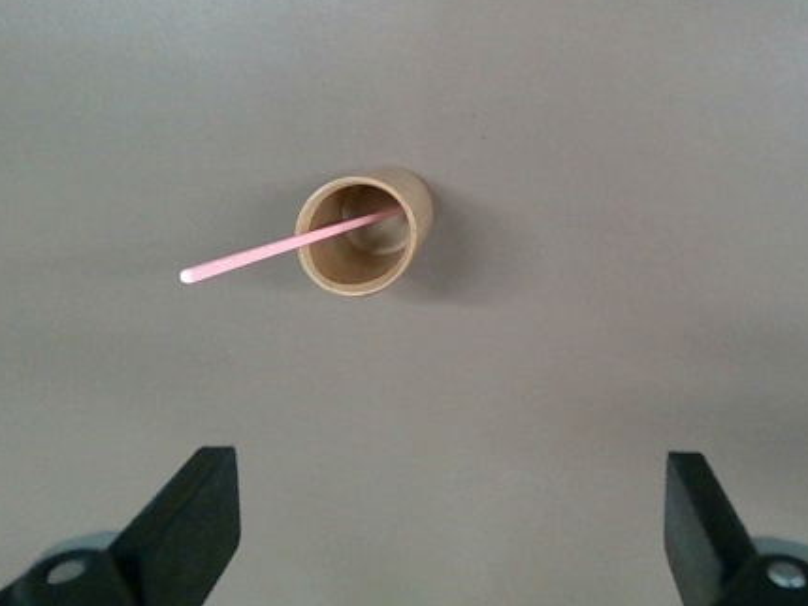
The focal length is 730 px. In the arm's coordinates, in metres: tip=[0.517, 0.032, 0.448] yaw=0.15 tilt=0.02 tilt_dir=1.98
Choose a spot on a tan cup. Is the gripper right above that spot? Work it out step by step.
Tan cup: at (358, 264)
Going straight down, the gripper lands at: (492, 222)
Offset right in the picture: about -0.104 m
Offset up in the picture: about -0.026 m
Picture right, in the arm's axes = (cos(yaw), sin(yaw)) = (cos(0.15), sin(0.15)) = (0.989, 0.149)
Picture up, in the arm's axes = (-sin(yaw), cos(yaw)) = (-0.149, 0.989)
Move = offset right * picture right + offset up * picture up = -0.104 * (0.989, 0.149) + (-0.026) * (-0.149, 0.989) = (-0.099, -0.041) m
New position = tip + move = (0.517, 0.032) + (-0.099, -0.041) = (0.418, -0.009) m
Distance to move = sqrt((-0.099)^2 + (-0.041)^2) = 0.107 m
Lined up (within 0.02 m)? 0.107 >= 0.02, so no
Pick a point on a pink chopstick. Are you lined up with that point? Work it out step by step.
Pink chopstick: at (236, 260)
Going straight down, the gripper lands at: (492, 222)
Offset right in the picture: about -0.144 m
Offset up in the picture: about 0.004 m
Picture right, in the arm's axes = (cos(yaw), sin(yaw)) = (cos(0.15), sin(0.15)) = (0.989, 0.149)
Picture up, in the arm's axes = (-sin(yaw), cos(yaw)) = (-0.149, 0.989)
Move = offset right * picture right + offset up * picture up = -0.144 * (0.989, 0.149) + 0.004 * (-0.149, 0.989) = (-0.143, -0.017) m
New position = tip + move = (0.517, 0.032) + (-0.143, -0.017) = (0.374, 0.015) m
Distance to move = sqrt((-0.143)^2 + (-0.017)^2) = 0.144 m
Lined up (within 0.02 m)? 0.144 >= 0.02, so no
